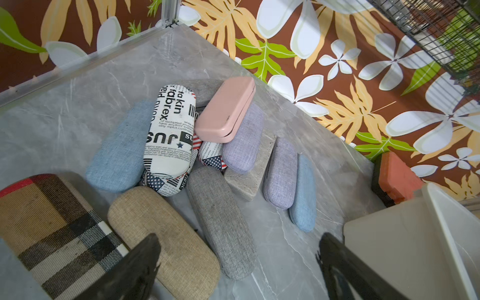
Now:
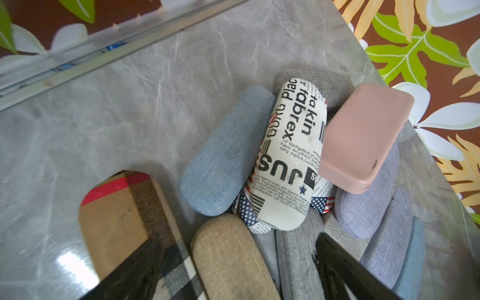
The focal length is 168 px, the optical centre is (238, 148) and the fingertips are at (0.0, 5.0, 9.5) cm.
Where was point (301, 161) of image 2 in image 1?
[176, 129]
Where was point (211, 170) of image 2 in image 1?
[111, 157]
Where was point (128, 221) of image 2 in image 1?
[36, 205]
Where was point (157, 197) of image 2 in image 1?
[64, 185]
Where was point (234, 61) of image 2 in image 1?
[127, 89]
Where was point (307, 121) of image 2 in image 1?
[177, 106]
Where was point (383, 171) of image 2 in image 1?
[248, 125]
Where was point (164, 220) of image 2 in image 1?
[73, 199]
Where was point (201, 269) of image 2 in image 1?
[116, 227]
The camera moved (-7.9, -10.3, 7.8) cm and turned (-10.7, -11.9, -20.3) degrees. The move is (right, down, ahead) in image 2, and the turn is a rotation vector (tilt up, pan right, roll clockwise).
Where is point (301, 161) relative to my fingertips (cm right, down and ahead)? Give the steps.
Match in image 1: (176, 129)
Lens distortion: small
Corrected for the turn = (176, 129) rotated by (10.7, 11.9, 20.3) degrees = (226, 84)
Shift in y = 84 - 161 = -77 px
Pixels from centre = 84 - 148 = -64 px
Depth = (focal length * move down - pixels from centre * move ahead) / shift = (168 * (-10.3) - (-64) * 7.8) / (-77) = (-1730.4 - (-499.2)) / (-77) = -1231.2 / (-77) = 16.0 cm
Right of the camera = (x - centre x) * depth / focal length = (301 - 238) * 16.0 / 168 = 6.0 cm
Down from the camera = (y - centre y) * depth / focal length = (161 - 148) * 16.0 / 168 = 1.2 cm
From the fingertips = (right, down, depth) - fingertips = (6.0, 1.2, 16.0) - (0.0, 5.0, 9.5) = (6.0, -3.8, 6.5) cm
If I closed now, would that point be between the fingertips? no
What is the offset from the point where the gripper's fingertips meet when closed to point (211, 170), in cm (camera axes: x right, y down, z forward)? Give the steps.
Match in image 1: (111, 157)
Lens distortion: small
Corrected for the turn = (111, 157) rotated by (10.7, 11.9, 20.3) degrees = (165, 92)
Shift in y = 92 - 170 = -78 px
Pixels from centre = 92 - 148 = -56 px
Depth = (focal length * move down - pixels from centre * move ahead) / shift = (168 * (-10.3) - (-56) * 7.8) / (-78) = (-1730.4 - (-436.8)) / (-78) = -1293.6 / (-78) = 16.6 cm
Right of the camera = (x - centre x) * depth / focal length = (211 - 238) * 16.6 / 168 = -2.7 cm
Down from the camera = (y - centre y) * depth / focal length = (170 - 148) * 16.6 / 168 = 2.2 cm
From the fingertips = (right, down, depth) - fingertips = (-2.7, 2.2, 16.6) - (0.0, 5.0, 9.5) = (-2.7, -2.8, 7.1) cm
If I closed now, would that point be between the fingertips? no
